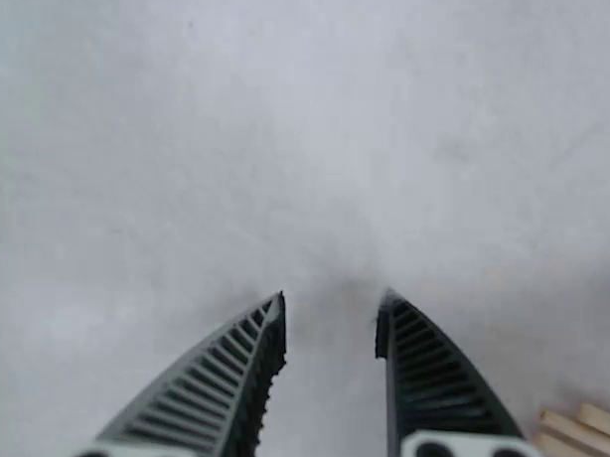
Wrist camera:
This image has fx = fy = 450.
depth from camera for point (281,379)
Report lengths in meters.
0.117 m
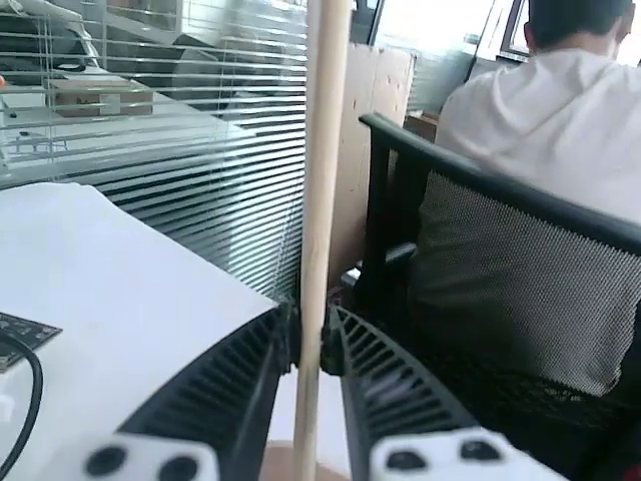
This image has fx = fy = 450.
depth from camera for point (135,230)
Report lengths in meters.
0.581 m
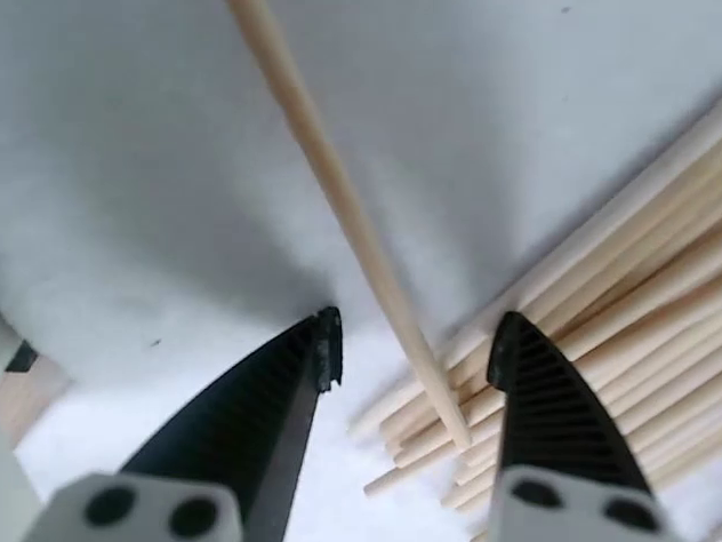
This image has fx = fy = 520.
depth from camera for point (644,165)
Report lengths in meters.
0.140 m
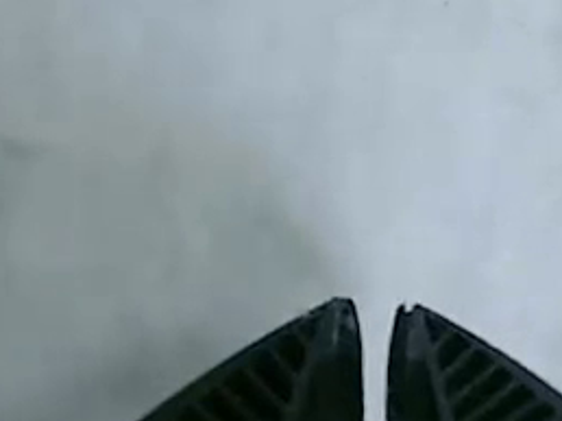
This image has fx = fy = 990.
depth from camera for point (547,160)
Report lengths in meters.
0.153 m
